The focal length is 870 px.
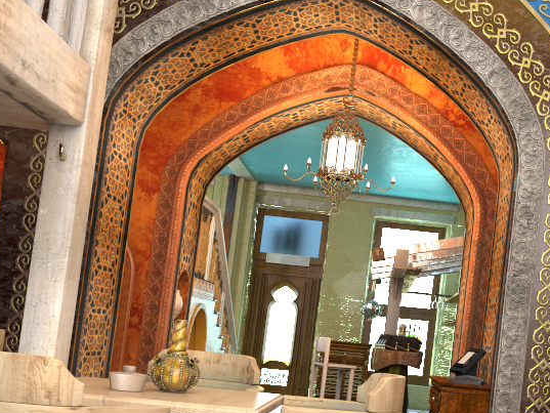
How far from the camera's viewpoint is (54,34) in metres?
5.23

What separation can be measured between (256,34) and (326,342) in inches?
211

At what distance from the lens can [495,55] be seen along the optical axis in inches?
300

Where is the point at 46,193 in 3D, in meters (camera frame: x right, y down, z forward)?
(-1.36, -0.06, 5.74)

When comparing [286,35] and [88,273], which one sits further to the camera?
[286,35]

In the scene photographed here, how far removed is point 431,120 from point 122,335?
455cm

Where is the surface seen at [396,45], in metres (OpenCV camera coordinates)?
(1.16, -1.56, 8.61)

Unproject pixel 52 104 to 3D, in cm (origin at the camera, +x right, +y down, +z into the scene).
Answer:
(-122, -55, 531)

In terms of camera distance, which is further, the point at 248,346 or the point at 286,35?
the point at 248,346

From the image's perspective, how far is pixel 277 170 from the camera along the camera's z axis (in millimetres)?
17393

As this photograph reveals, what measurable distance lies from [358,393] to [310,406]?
25 centimetres

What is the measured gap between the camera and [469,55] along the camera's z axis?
25.1ft

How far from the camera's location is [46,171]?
576cm

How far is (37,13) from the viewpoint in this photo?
5.08 m

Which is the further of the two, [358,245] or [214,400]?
[358,245]

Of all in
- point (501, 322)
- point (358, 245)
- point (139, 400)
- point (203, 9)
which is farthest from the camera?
point (358, 245)

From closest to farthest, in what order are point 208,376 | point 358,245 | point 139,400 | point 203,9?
point 139,400 → point 208,376 → point 203,9 → point 358,245

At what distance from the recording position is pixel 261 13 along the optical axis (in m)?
8.21

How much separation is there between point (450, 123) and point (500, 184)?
2514 millimetres

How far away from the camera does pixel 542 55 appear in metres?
7.68

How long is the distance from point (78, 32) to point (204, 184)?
6.47 metres

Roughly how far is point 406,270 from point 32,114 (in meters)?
6.96

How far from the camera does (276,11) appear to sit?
27.1 feet
